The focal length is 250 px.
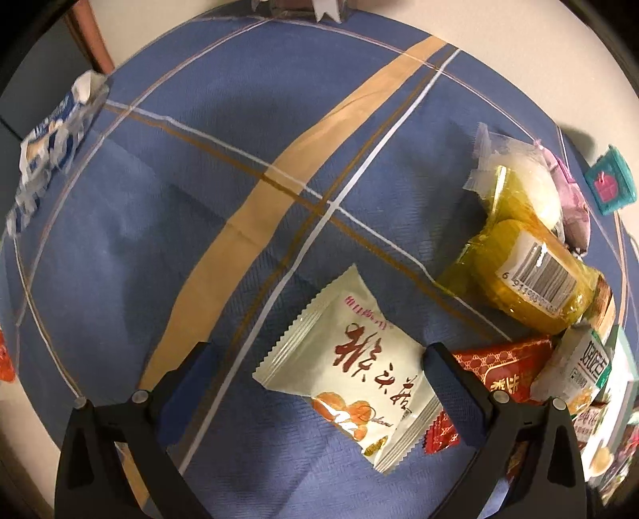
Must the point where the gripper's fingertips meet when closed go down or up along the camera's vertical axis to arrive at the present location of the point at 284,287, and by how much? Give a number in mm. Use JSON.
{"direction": "up", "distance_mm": 28}

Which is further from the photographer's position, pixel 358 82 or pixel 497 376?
pixel 358 82

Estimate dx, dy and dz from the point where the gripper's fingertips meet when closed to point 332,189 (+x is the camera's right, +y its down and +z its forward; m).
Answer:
(0.008, -0.082, 0.002)

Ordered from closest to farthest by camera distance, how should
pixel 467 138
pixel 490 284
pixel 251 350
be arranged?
pixel 490 284 < pixel 251 350 < pixel 467 138

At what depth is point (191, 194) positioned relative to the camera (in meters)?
0.128

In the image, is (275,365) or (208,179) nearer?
(275,365)

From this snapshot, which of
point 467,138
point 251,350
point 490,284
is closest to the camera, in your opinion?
point 490,284

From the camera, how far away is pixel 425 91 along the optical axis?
0.524ft

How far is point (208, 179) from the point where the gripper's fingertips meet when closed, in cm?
11.3

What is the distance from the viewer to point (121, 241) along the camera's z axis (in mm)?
121

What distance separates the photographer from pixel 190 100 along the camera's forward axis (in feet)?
0.482

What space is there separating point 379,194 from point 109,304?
0.180m

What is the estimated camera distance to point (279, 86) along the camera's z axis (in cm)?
15.1

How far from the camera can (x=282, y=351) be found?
0.105m

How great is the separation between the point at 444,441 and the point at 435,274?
98mm

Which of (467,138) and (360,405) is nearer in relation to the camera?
(360,405)

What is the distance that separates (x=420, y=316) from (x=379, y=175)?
8.5 cm

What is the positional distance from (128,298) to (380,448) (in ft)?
0.524

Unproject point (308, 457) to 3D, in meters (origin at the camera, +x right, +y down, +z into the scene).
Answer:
(-0.005, 0.096, 0.102)

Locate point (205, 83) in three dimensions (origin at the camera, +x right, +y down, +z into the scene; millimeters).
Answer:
(-101, -171, 152)

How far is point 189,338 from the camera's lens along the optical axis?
112mm

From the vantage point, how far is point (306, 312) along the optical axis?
0.347 feet

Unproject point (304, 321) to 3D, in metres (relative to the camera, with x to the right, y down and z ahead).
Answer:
(-0.006, 0.020, 0.105)

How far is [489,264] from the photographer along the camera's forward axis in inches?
3.50

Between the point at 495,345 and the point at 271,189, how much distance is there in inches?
6.43

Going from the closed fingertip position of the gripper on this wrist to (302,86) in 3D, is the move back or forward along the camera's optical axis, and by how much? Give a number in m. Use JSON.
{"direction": "forward", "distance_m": 0.021}

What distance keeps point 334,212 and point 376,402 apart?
0.316 feet
